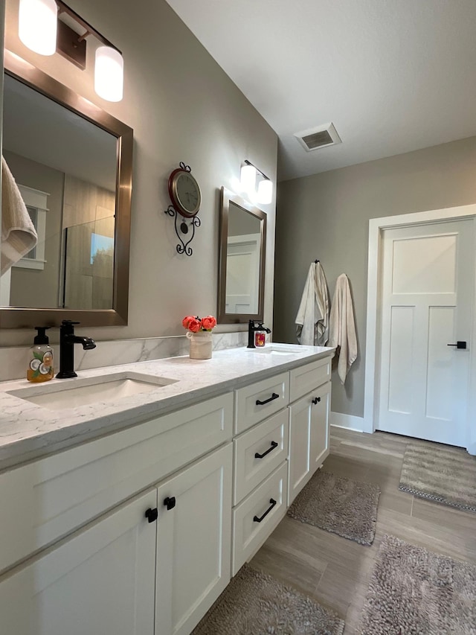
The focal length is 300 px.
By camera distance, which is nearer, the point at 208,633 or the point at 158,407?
the point at 158,407

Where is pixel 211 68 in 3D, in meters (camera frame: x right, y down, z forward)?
(-0.16, -1.53, 1.85)

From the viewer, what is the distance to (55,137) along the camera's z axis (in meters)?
1.09

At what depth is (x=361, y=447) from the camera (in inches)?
103

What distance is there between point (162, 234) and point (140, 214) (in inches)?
5.9

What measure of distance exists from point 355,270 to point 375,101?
1404 mm

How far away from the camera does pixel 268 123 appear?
2447 mm

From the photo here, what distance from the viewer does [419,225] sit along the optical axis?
110 inches

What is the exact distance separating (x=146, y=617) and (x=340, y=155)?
3.38m

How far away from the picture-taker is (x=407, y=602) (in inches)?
45.9

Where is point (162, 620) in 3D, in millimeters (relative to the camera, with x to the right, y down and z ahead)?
(-211, 846, 840)

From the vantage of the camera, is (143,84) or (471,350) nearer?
(143,84)

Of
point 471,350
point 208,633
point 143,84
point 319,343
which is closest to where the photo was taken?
point 208,633

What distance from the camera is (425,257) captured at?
279cm

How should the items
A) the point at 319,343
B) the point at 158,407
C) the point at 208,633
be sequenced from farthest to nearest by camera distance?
the point at 319,343
the point at 208,633
the point at 158,407

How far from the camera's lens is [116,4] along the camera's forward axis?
4.23ft

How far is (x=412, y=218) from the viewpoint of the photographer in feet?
9.04

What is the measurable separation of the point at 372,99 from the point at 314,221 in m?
1.24

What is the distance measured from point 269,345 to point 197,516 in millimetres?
1394

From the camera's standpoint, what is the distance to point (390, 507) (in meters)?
1.78

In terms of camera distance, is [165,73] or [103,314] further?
[165,73]

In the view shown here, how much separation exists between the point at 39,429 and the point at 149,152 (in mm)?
1342

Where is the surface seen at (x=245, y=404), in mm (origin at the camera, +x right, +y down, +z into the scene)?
(31, 340, 1177)
